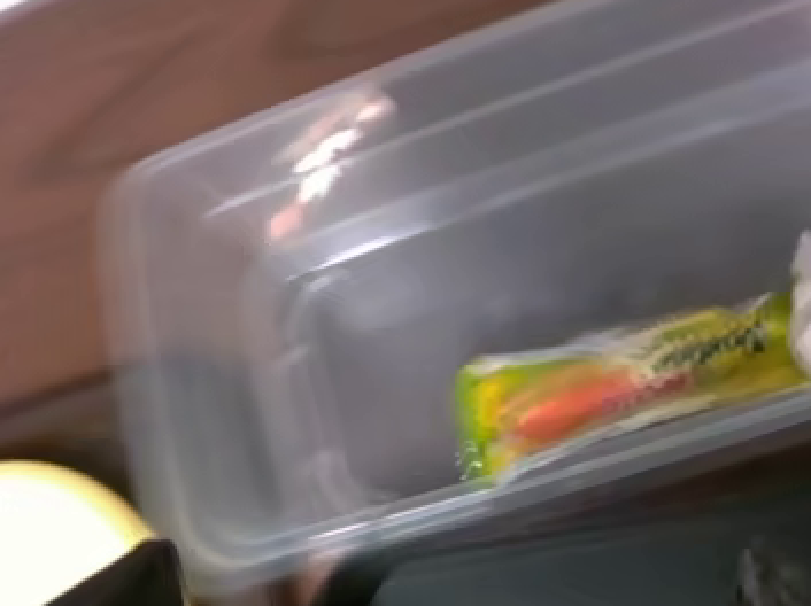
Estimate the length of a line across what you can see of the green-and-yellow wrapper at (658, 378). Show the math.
Physical size ≈ 11.6 cm
Edge pixels: (460, 427), (788, 347)
Apparent size = sqrt((788 - 460)^2 + (427 - 347)^2) = 338 px
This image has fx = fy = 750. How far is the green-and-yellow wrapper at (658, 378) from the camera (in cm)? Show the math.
Depth = focal length * physical size / apparent size = 750 * 11.6 / 338 = 25.7 cm
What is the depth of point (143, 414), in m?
0.328
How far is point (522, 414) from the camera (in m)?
0.262
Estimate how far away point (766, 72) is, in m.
0.285
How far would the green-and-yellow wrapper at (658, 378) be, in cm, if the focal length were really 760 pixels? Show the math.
Depth = focal length * physical size / apparent size = 760 * 11.6 / 338 = 26.1 cm
